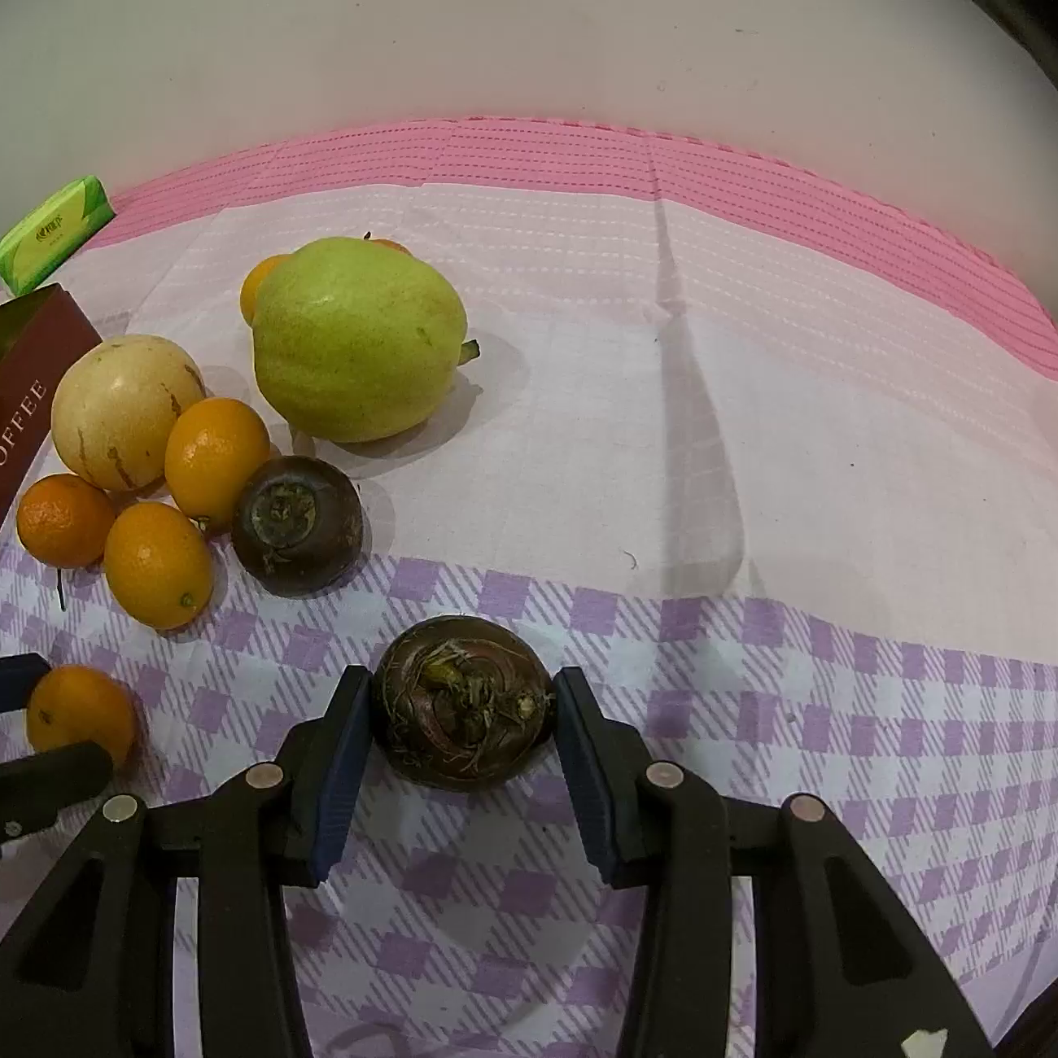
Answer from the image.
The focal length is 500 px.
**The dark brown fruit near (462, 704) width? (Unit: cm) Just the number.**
4.0

